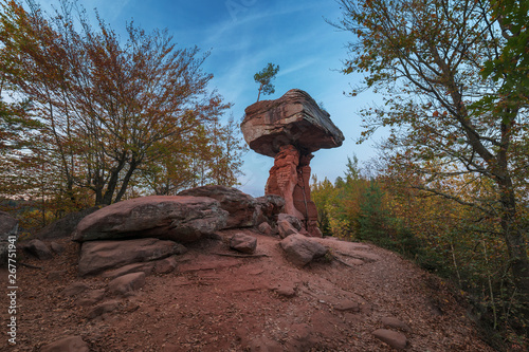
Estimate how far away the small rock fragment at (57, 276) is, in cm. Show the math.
Opposite edges: (47, 275), (65, 273)
Physical span: about 36.4 cm
Span in the image = sqrt((65 - 47)^2 + (275 - 273)^2) = 18 px
Focal length: about 230 px
Depth = focal length * physical span / span in the image = 230 * 36.4 / 18 = 465.1 cm
